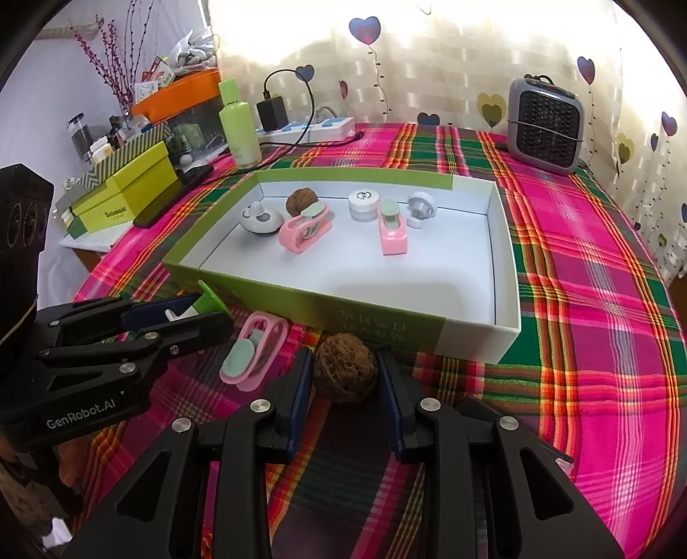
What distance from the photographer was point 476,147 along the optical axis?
32.6 cm

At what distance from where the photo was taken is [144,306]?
12.7cm

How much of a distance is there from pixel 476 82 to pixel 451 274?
46.5 centimetres

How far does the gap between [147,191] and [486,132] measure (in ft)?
2.120

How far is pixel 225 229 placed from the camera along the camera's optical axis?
23.5 cm

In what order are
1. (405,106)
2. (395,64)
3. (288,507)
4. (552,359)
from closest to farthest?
(288,507) → (552,359) → (395,64) → (405,106)

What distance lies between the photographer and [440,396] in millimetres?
118

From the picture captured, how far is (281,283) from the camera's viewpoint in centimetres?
18.7

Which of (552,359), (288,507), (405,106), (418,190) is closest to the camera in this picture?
(288,507)

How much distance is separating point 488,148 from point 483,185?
222 millimetres

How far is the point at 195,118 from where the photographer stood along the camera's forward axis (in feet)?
1.469

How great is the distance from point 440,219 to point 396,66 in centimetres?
39.9

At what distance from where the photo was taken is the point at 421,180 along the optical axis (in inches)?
8.11

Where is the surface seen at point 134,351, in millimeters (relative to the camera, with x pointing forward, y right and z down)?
(81, -85, 26)

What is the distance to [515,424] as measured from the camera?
6.1cm

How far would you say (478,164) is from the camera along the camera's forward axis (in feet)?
0.931

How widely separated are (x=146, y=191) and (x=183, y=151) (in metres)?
0.198

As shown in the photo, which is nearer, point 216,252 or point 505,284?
point 505,284

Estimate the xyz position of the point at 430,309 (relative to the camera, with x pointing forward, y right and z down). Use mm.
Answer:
(154, 54, 13)

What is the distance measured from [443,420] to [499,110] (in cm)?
55.4

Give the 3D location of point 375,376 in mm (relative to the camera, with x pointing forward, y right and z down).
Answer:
(107, 14, 37)

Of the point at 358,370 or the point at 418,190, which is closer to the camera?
the point at 358,370
